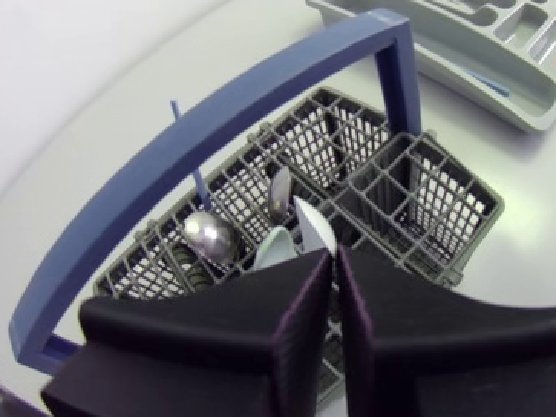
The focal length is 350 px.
In this image, the depth of pixel <126, 112> is roughly 49.9 cm.
In this photo, of pixel <74, 124> and pixel <441, 78>, the more distant one is pixel <74, 124>.
Pixel <493, 39> is at a depth of 30.5 cm.
The camera depth at pixel <156, 8> is 53.0 cm.
The depth of pixel <236, 63> is 47.4 cm.
Pixel <449, 387> has a depth from the camera of 3.9 cm.
From pixel <156, 8> to pixel <74, 124> it is 25.5 cm.
